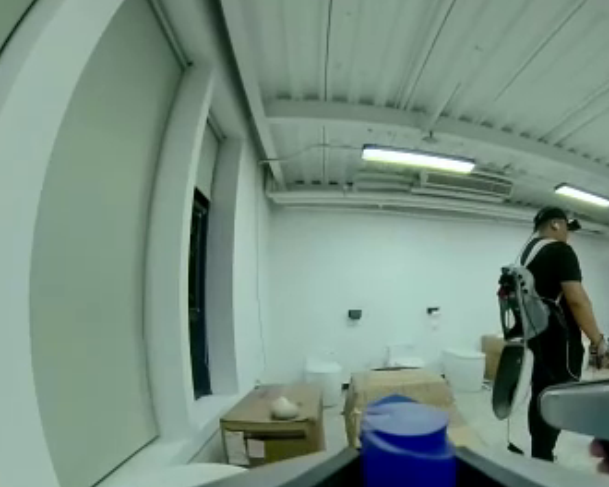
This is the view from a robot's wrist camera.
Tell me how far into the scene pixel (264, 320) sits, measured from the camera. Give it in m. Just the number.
2.94
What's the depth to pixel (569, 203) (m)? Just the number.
2.91
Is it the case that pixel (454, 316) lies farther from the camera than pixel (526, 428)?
Yes
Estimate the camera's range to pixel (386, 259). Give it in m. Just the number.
3.33
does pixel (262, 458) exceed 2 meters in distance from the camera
No
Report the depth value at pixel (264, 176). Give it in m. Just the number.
3.26
